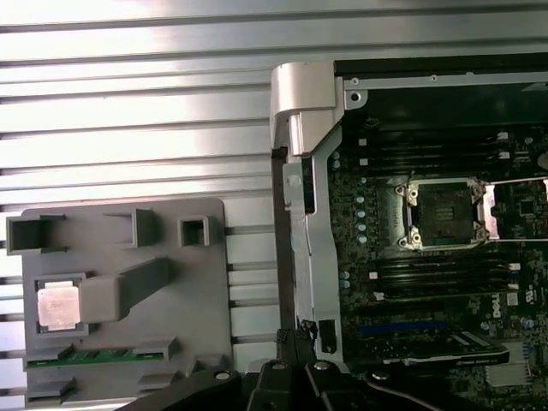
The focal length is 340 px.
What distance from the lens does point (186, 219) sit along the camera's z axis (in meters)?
0.329

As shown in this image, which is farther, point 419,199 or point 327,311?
point 419,199

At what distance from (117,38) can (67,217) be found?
0.680 feet

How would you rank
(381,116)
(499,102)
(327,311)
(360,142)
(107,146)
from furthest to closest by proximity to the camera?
(107,146), (360,142), (381,116), (499,102), (327,311)

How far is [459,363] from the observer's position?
286 mm

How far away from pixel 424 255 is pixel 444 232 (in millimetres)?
33

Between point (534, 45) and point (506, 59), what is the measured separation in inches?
9.91

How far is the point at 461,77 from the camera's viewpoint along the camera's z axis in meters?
0.211

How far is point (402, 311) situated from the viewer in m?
0.354

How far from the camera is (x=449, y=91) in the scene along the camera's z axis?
22.5 centimetres

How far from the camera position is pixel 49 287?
0.348m

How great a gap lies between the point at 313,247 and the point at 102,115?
0.299 metres

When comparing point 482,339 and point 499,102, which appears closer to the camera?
point 499,102

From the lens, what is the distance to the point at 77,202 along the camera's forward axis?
372 millimetres

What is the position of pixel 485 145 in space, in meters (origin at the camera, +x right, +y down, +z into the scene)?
(0.227, -0.069, 0.359)

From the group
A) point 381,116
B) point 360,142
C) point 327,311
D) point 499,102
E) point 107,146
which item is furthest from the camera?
point 107,146

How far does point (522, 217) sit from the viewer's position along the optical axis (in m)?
0.362

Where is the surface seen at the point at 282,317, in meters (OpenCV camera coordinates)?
(0.010, 0.112, 0.356)

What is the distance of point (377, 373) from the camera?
0.352 ft

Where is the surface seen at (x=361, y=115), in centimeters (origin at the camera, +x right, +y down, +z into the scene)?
(7.9, -8.5, 30.2)

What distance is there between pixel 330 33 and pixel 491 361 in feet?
1.192

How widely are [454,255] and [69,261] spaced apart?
0.411 metres

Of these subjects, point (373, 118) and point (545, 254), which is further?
point (545, 254)
